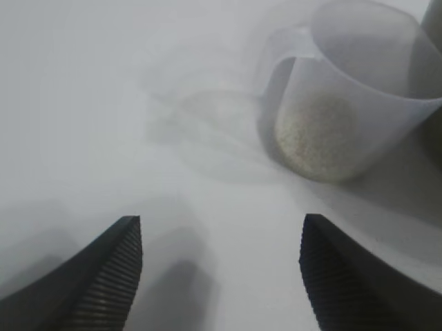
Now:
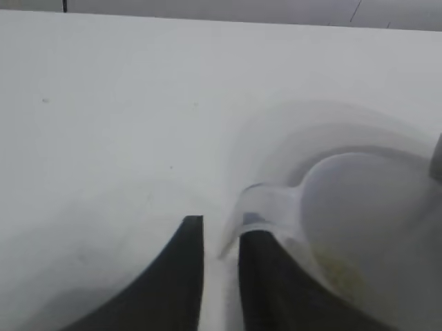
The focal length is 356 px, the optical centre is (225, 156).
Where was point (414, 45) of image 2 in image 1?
out of view
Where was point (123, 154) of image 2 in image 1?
[160, 13]
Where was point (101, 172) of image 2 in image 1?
[142, 24]
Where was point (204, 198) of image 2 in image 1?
[220, 51]
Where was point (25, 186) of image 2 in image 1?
[85, 26]
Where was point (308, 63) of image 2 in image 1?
out of view
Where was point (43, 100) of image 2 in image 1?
out of view
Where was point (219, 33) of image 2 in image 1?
out of view
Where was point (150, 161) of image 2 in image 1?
[181, 21]
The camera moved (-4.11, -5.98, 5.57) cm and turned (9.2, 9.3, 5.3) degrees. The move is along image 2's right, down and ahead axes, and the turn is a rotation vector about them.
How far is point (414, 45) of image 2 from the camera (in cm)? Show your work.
In image 1: out of view, so can't triangulate
Depth ≈ 48.0 cm
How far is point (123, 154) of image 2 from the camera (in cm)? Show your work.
In image 1: (160, 13)
Lens distortion: small
Without the rotation = (160, 13) rotated by (-9.2, -9.3, -5.3) degrees = (92, 80)
Parallax in y = 80 - 154 = -74 px
Pixels from centre = 80 - 156 = -76 px
Depth = (focal length · move down - pixels from centre · move ahead) / parallax = (356 · (-5.98) - (-76) · 5.57) / (-74) = (-2128.88 - (-423.32)) / (-74) = -1705.56 / (-74) = 23.0 cm
